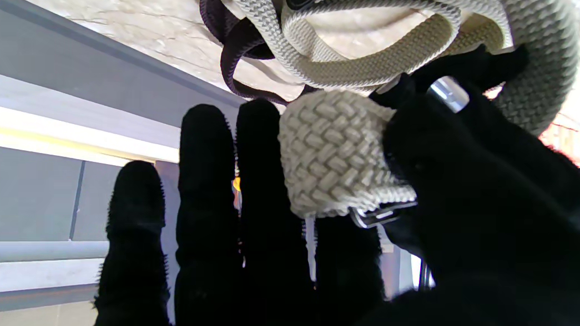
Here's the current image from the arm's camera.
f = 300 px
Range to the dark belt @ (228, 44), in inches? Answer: 10.3 in
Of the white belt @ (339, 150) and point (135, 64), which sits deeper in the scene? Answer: point (135, 64)
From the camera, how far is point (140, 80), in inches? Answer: 15.2 in
